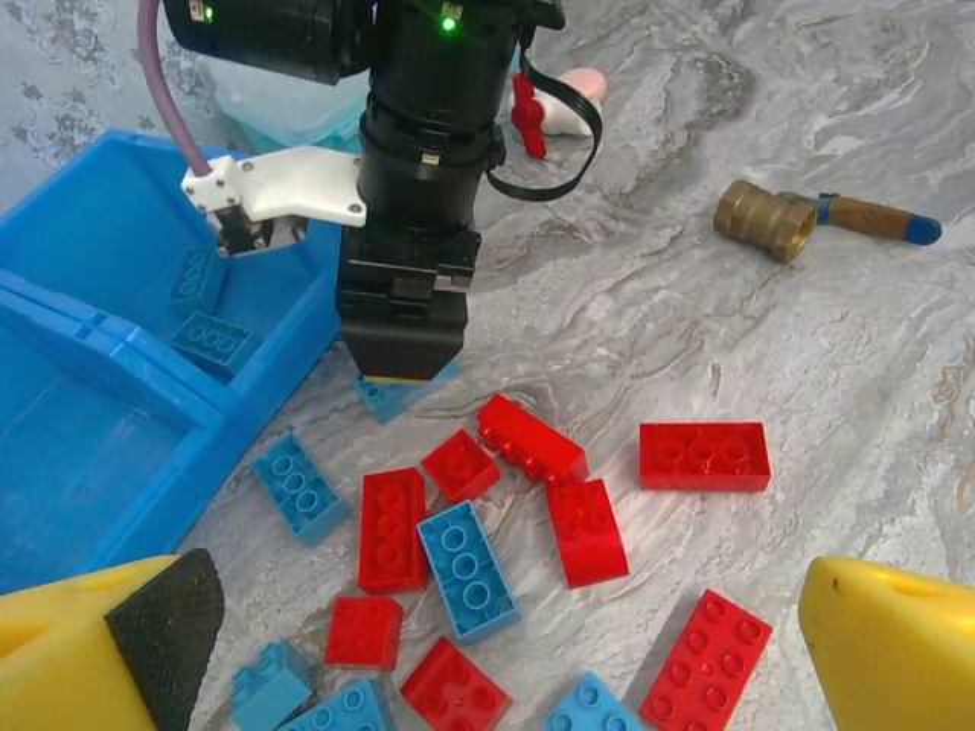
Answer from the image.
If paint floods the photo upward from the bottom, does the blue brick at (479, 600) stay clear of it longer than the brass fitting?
no
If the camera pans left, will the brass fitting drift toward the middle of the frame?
no
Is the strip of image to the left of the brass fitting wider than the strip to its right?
yes
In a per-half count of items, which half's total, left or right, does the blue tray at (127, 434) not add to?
right
